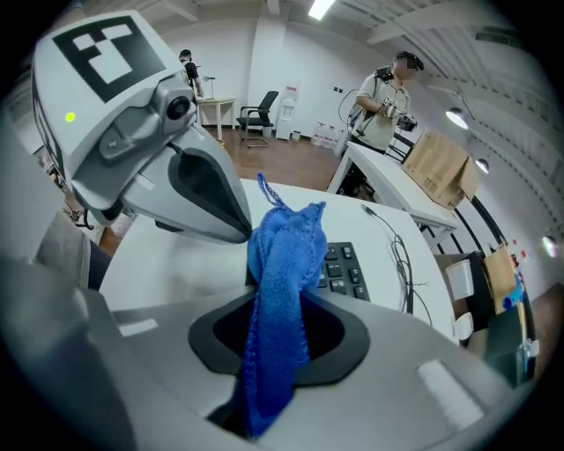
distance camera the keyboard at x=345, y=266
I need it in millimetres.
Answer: 136
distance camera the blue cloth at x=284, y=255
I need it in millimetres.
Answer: 88
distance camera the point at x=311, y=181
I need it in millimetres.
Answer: 1792
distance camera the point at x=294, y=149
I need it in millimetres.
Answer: 2466
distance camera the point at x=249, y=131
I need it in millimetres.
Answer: 2679
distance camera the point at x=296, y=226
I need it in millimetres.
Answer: 99
